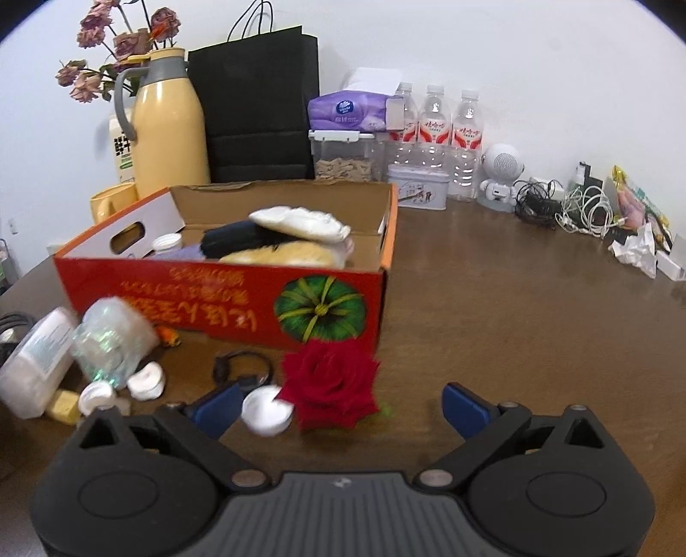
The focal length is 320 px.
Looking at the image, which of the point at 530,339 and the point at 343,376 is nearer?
the point at 343,376

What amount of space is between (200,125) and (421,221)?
15.73 inches

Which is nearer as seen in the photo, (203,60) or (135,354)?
(135,354)

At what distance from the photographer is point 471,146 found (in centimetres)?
49.5

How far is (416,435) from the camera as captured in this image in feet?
0.55

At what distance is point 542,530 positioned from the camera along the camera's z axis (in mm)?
36

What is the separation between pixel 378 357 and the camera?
0.727 feet

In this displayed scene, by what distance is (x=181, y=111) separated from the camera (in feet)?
1.27

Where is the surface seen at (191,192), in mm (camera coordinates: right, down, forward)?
(-218, -167, 396)

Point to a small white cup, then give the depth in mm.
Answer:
(266, 409), 170 mm

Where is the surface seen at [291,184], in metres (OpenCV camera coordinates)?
(-0.065, -0.156, 0.373)

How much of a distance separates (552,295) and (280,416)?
0.979 ft

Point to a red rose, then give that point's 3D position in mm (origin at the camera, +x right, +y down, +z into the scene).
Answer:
(332, 388), at (-6, 41, 163)

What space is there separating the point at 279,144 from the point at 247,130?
72 mm

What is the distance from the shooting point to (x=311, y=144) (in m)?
0.49

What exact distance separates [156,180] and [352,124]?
329mm

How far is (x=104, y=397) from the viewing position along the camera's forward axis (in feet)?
0.54

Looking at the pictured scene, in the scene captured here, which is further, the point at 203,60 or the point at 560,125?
the point at 560,125

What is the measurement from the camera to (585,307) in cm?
27.4
